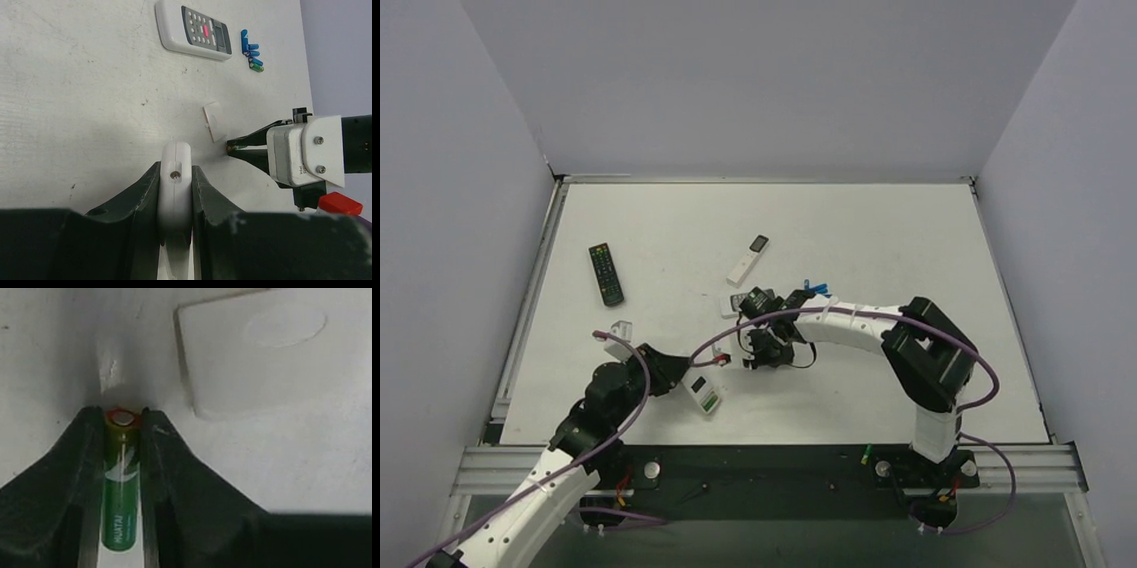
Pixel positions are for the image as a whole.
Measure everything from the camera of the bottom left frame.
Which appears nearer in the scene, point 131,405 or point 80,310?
point 80,310

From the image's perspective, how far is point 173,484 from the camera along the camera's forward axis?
96 mm

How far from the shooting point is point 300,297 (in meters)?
0.131

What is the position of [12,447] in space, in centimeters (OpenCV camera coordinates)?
(-4.7, 0.5, 15.1)

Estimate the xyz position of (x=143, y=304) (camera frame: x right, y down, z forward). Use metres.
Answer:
(-0.010, -0.028, 0.129)

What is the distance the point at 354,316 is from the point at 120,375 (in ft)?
0.190

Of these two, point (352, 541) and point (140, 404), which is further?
point (140, 404)

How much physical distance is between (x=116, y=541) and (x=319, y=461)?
6.3cm

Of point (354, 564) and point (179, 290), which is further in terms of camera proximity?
point (179, 290)

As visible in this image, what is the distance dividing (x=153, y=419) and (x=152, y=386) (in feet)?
0.044

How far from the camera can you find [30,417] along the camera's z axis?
0.145 metres

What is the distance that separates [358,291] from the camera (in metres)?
0.132

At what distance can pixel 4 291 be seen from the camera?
0.121 metres

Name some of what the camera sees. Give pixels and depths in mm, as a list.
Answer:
- loose white battery cover (286,338): 136 mm
- green battery (122,484): 147 mm

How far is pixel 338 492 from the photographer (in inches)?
7.13

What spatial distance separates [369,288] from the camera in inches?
5.22

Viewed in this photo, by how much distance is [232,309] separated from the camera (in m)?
0.130

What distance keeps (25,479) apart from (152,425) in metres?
0.041
